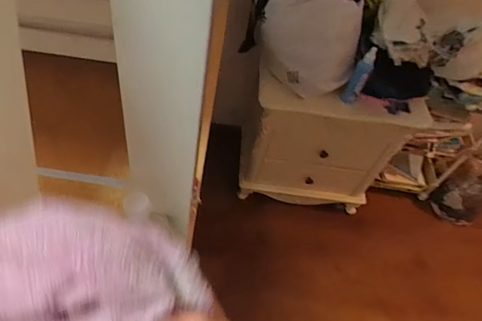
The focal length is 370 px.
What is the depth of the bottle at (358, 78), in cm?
109.8
